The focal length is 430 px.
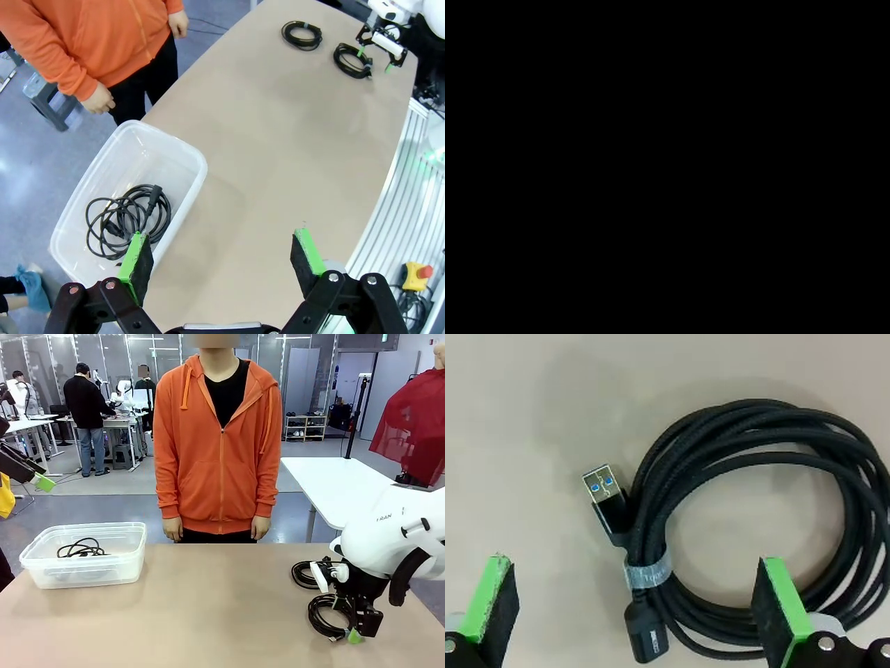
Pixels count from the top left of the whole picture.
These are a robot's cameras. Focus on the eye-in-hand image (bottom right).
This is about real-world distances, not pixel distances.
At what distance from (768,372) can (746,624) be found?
0.116 m

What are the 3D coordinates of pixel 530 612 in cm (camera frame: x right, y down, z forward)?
(-6.6, 5.6, 19.9)

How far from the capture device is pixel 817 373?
0.174m

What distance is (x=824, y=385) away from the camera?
175mm

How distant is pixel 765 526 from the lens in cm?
19.5

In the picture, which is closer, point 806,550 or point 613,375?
point 613,375

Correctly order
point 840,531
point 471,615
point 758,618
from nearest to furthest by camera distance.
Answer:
point 471,615 < point 758,618 < point 840,531

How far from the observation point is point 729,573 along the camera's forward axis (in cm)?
20.1

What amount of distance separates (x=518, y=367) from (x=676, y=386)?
2.58 inches

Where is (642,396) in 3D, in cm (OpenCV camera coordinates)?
(-1.0, -4.2, 17.0)

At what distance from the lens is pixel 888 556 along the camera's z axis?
0.176 m

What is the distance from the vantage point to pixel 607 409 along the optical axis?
0.559 feet

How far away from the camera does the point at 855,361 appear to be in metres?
0.173

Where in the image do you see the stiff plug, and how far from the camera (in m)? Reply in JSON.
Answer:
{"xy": [604, 497], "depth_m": 0.169}

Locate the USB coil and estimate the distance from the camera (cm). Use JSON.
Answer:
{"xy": [757, 422], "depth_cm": 16.4}

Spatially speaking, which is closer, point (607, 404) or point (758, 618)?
point (758, 618)

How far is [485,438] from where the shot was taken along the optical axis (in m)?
0.169

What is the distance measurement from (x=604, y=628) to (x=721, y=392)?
125 mm

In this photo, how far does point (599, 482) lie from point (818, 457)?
9.1 cm
